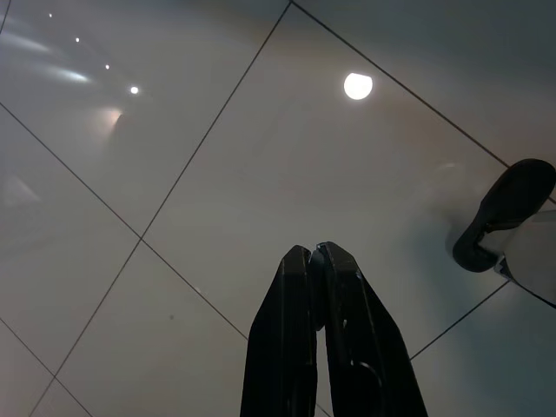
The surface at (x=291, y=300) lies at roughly 0.078 metres from the camera.
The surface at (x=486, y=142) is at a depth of 0.543 metres.
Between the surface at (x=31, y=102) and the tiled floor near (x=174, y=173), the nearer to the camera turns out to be the tiled floor near (x=174, y=173).
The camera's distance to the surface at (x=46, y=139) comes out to 0.842 metres.
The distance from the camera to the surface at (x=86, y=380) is 0.930 metres.
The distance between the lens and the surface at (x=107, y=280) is 0.841 metres.
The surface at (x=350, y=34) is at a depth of 0.573 metres.
